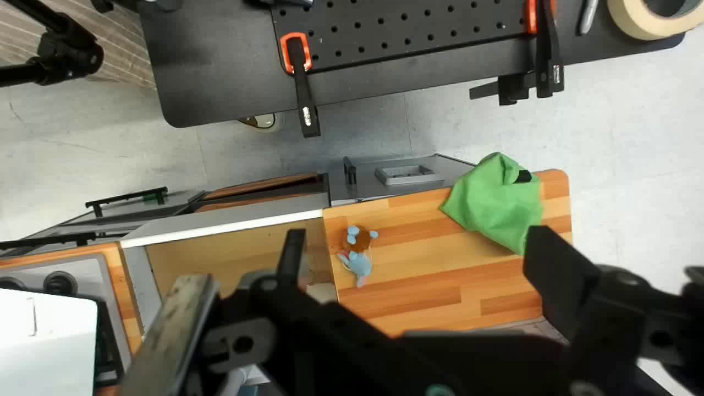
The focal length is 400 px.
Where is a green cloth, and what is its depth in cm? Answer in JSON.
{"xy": [492, 204], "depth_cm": 59.7}
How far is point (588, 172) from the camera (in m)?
1.246
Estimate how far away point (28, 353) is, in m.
0.631
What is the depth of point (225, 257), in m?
0.752
